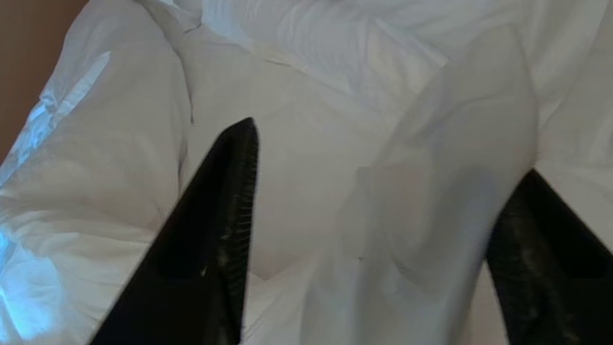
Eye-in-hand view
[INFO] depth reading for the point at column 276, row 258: 596 mm.
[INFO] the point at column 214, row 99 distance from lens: 871 mm.
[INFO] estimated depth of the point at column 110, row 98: 867 mm.
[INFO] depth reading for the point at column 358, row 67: 545 mm.
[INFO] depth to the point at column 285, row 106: 699 mm.
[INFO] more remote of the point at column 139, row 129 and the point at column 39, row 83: The point at column 39, row 83.
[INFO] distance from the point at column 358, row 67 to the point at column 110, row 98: 519 mm.
